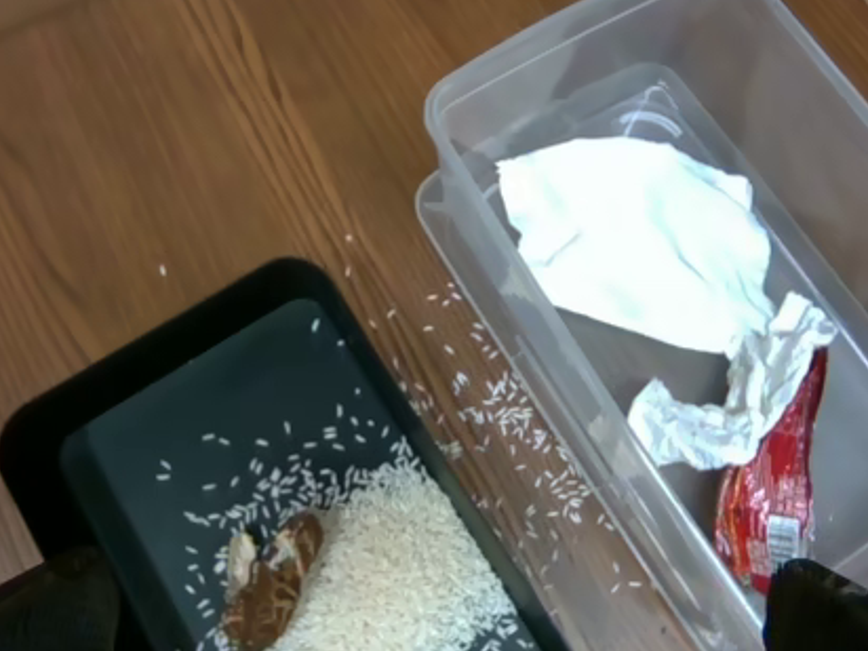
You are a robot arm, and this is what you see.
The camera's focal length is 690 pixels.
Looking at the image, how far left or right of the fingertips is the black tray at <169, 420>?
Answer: 15.2 centimetres to the left
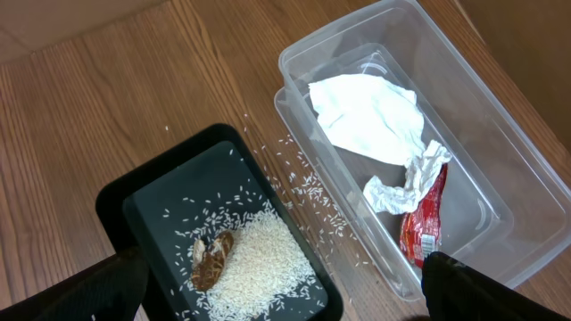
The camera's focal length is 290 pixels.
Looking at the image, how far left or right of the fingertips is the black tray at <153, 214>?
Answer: 17.1 centimetres to the left
